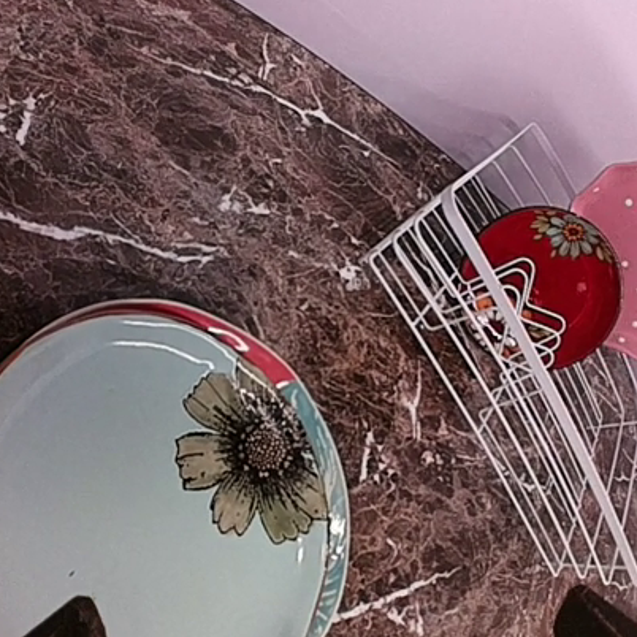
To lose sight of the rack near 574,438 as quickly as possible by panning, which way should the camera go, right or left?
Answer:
left
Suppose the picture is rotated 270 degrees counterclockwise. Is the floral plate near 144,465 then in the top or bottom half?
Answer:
top
